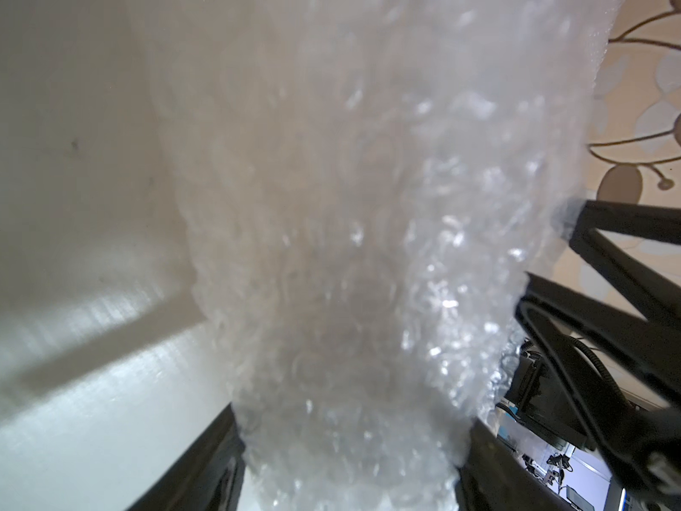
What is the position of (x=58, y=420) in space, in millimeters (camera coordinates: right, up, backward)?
(-86, -47, -90)

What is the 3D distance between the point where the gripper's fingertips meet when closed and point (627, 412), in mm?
111

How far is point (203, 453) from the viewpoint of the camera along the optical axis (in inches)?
2.82

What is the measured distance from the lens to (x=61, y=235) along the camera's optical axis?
0.077 metres

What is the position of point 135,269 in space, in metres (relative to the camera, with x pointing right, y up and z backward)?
(-0.064, -0.004, -0.091)

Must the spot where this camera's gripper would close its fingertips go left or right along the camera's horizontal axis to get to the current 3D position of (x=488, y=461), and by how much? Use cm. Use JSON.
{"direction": "right", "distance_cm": 3.3}

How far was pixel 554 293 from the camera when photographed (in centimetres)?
12.2

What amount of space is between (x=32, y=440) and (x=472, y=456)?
127 millimetres

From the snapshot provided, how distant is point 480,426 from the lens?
0.079 m

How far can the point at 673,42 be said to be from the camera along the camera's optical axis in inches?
14.56

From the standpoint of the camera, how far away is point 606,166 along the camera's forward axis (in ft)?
1.538

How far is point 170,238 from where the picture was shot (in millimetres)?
94

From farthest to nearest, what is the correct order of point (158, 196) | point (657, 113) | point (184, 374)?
point (657, 113), point (184, 374), point (158, 196)

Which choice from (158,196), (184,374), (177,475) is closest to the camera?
(177,475)

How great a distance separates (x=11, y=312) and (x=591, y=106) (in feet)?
2.188

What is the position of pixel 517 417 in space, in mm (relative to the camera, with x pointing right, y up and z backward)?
(229, -196, -363)

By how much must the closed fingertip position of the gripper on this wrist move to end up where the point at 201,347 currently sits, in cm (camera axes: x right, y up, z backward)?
(-5.8, 1.6, -1.9)

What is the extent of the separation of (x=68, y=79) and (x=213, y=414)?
121mm

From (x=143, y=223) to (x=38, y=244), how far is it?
23mm

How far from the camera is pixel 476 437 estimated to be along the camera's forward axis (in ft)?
0.248

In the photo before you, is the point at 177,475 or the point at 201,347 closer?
the point at 177,475

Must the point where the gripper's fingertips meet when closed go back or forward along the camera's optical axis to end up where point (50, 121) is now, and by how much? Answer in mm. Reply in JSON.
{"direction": "back", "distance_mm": 27}

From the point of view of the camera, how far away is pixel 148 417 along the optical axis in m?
0.109

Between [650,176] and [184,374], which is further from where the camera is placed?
[650,176]

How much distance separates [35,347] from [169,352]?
35 mm

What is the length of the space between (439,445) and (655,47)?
0.603 meters
